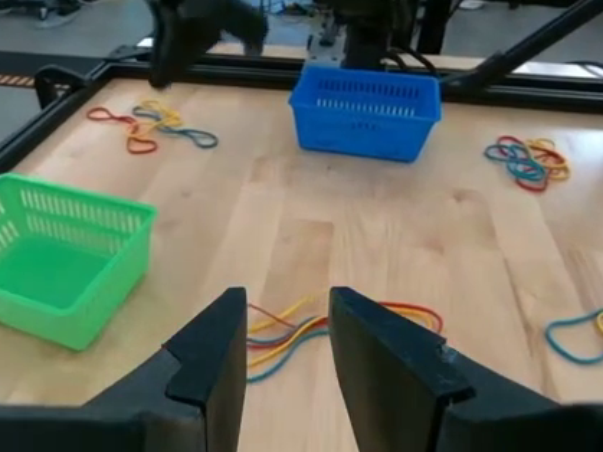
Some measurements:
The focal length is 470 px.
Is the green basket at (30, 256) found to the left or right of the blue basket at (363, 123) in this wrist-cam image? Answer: Left
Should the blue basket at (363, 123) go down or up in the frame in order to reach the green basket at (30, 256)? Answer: Down
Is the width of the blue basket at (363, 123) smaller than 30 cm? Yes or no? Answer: Yes
